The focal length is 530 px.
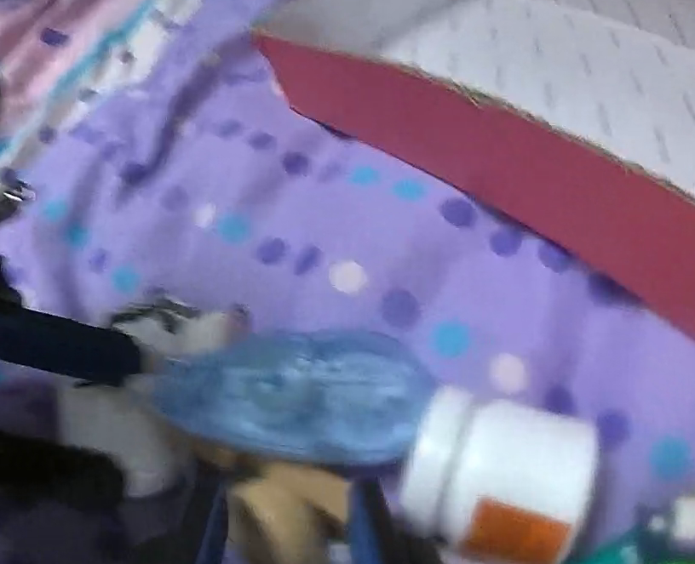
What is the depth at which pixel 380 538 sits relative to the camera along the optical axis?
0.09 m

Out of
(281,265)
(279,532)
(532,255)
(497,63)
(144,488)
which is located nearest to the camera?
(279,532)

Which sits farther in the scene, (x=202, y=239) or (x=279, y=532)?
(x=202, y=239)

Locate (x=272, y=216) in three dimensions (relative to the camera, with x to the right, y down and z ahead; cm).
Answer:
(-3.0, -2.7, 21.4)

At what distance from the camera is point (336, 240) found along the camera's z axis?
0.20m

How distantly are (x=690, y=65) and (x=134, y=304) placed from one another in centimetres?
27.8

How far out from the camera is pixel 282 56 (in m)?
0.20

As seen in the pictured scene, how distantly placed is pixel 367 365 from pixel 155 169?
156 millimetres

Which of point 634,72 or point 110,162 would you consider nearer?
point 634,72

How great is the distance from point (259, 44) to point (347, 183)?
72 mm

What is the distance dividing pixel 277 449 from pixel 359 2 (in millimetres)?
214

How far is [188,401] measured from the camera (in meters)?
0.15

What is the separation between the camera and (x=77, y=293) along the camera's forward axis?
207mm

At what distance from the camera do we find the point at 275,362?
14.9 centimetres

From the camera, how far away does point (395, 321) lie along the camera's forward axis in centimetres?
16.7

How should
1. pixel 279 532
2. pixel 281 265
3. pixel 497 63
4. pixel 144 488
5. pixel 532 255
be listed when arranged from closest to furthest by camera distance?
pixel 279 532 < pixel 144 488 < pixel 532 255 < pixel 281 265 < pixel 497 63

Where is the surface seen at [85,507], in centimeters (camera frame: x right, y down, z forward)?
(-8.7, 7.4, 14.9)

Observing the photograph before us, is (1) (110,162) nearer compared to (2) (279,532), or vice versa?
(2) (279,532)

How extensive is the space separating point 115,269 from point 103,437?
8.1cm

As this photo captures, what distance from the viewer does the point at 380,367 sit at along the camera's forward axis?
0.14 metres

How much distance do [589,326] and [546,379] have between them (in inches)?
0.86

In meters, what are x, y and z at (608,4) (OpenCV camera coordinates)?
(0.132, -0.142, 0.214)

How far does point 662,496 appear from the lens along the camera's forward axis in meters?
0.12
